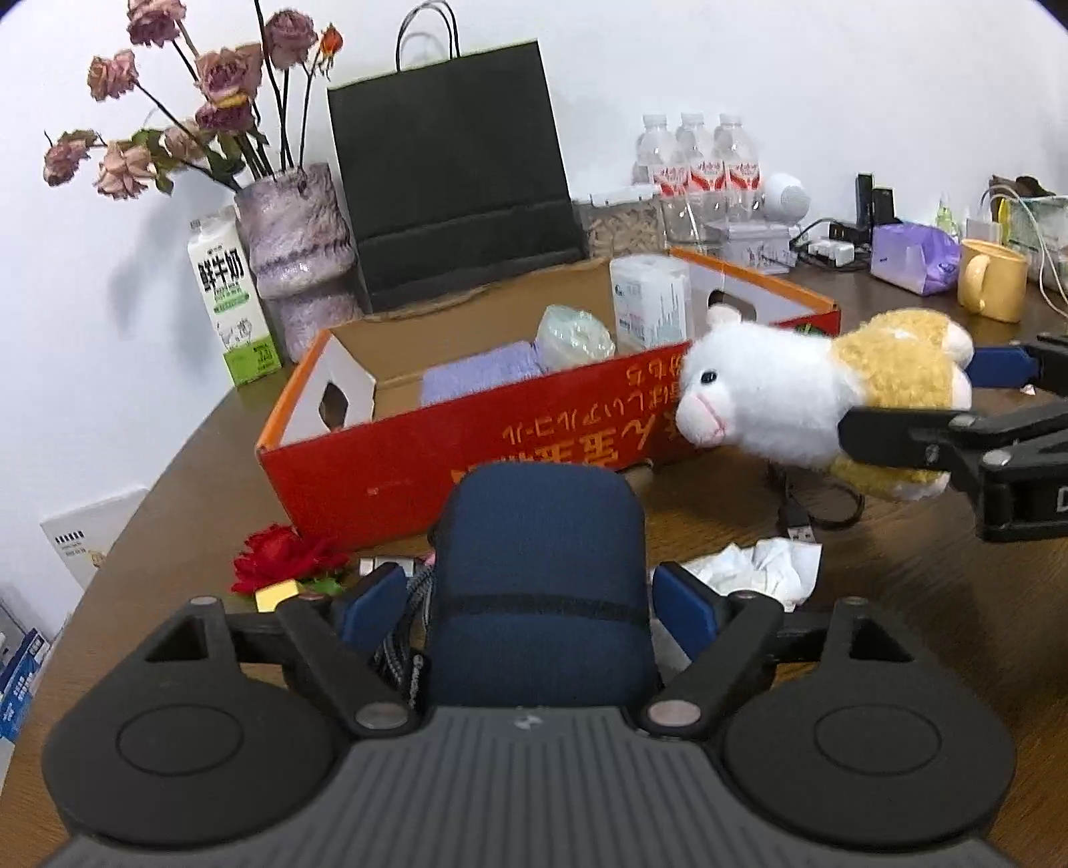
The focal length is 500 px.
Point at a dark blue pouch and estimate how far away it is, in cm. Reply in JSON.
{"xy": [541, 575], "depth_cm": 11.7}
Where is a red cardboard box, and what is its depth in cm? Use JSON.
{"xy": [428, 460], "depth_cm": 22.5}
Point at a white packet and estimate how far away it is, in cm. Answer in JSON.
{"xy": [650, 300], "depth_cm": 33.3}
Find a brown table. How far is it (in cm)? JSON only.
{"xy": [902, 601], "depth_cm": 15.7}
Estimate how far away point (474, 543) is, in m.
0.123
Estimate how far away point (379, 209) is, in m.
0.509
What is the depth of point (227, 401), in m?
0.538
